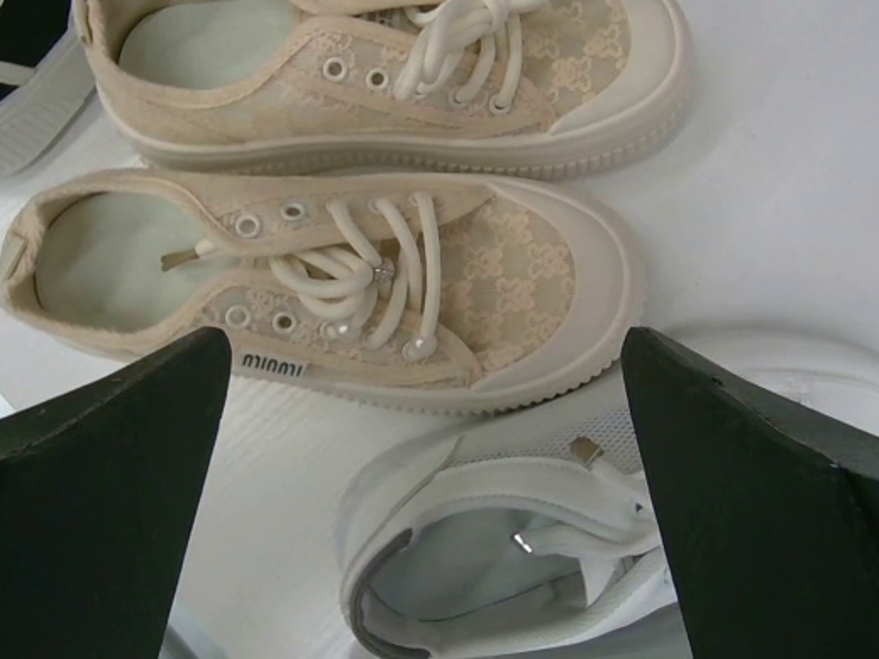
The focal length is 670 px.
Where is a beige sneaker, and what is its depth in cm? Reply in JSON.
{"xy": [461, 58], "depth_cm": 22.7}
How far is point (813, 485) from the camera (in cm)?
7.7
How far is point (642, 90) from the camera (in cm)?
26.1
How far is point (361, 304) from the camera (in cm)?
22.2
